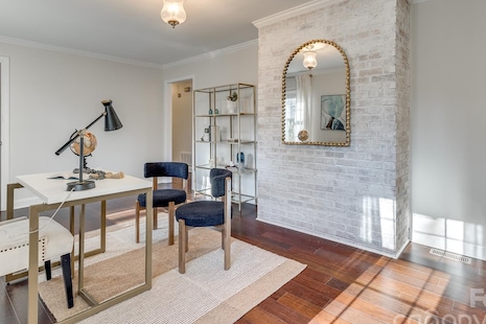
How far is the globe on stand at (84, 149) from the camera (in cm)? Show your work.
Edge pixels: (87, 130), (84, 172)
Real size ≈ 29.5 cm
Size in pixels = √((87 − 84)² + (172 − 130)²) = 42 px
Focal length ≈ 290 px
Distance from the camera = focal length × real size / size in pixels = 290 × 29.5 / 42 = 203.7 cm
